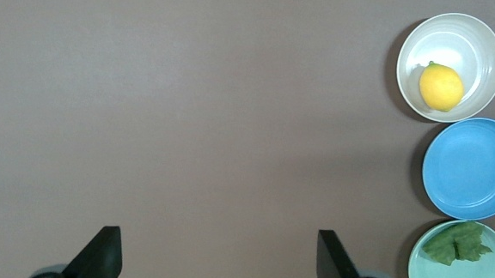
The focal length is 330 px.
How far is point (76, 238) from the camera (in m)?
0.65
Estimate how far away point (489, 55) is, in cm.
60.8
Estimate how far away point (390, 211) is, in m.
0.65
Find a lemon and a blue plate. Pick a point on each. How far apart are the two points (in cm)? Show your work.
Lemon: pixel (441, 86), depth ≈ 56.9 cm
Blue plate: pixel (467, 161), depth ≈ 63.9 cm
Difference in the image plane ≈ 16.8 cm
Depth difference = 63.9 − 56.9 = 7.0 cm
Distance = √(difference in the image plane² + depth difference²) = √(16.8² + 7.0²) = 18.2 cm
